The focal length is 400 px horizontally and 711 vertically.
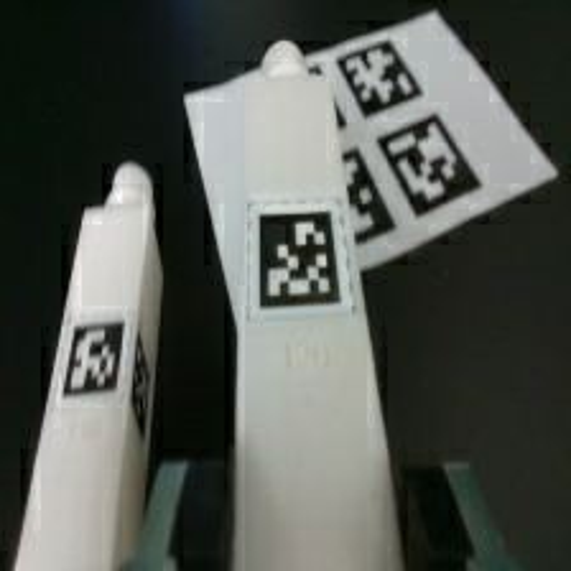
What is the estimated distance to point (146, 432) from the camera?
6.72 inches

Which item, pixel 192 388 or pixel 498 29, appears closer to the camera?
pixel 192 388

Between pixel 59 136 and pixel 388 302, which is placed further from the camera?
pixel 59 136

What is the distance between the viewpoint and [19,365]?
0.20 m

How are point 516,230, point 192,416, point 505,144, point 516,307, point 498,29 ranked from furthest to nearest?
point 498,29
point 505,144
point 516,230
point 516,307
point 192,416

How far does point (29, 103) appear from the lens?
0.30m

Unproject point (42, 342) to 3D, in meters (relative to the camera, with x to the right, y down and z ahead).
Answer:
(-0.127, 0.018, 0.208)

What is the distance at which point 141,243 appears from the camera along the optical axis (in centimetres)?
18.6

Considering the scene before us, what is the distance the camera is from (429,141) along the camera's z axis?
0.28 metres

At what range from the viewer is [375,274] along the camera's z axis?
0.23 metres

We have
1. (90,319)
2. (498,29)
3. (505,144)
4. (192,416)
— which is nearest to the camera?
(90,319)

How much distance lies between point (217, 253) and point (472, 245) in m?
0.15

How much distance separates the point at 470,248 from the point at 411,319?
0.171 feet

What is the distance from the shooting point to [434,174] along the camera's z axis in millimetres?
266

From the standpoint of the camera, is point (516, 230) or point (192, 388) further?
point (516, 230)

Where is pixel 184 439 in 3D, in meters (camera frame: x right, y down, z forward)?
(-0.048, 0.041, 0.185)

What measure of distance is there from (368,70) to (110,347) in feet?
0.78

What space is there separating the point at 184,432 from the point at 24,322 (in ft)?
0.33

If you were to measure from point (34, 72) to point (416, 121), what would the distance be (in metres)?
0.30

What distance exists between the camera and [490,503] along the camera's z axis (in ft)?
0.57

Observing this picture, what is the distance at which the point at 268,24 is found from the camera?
1.163ft

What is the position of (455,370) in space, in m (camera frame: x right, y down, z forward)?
(0.083, 0.025, 0.202)

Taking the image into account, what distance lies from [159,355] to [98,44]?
0.21 meters
